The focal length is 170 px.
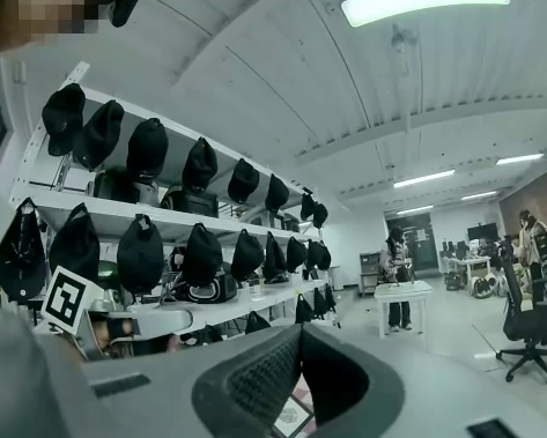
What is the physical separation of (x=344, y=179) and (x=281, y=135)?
1.93 meters

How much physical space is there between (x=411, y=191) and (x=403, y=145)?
2122 millimetres

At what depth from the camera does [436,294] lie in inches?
107.50

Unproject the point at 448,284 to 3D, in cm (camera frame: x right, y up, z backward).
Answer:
(422.9, -152.7, -278.4)

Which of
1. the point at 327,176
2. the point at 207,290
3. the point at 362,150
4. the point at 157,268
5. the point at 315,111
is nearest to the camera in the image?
the point at 157,268

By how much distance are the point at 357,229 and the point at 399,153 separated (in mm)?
2303

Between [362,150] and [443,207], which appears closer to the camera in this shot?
[362,150]

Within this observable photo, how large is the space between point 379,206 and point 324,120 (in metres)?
3.08

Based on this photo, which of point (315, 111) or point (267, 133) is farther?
point (267, 133)

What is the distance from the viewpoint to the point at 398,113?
5.686 feet

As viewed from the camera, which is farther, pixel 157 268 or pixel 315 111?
pixel 315 111

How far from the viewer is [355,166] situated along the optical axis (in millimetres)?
3070

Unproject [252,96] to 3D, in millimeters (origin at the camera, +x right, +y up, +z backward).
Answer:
(-249, 1279, -1680)

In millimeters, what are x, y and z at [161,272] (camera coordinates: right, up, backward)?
(-366, -160, -513)

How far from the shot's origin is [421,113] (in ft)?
5.28

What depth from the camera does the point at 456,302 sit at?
195.2 cm

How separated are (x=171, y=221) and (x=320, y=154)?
234.0cm

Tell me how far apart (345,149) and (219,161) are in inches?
75.19

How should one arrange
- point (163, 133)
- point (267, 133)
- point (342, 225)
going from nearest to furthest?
point (163, 133) → point (267, 133) → point (342, 225)

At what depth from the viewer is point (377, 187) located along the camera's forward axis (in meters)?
3.67

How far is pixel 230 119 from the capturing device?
6.439ft

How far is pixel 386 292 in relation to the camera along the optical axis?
1564 millimetres

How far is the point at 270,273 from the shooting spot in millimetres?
962
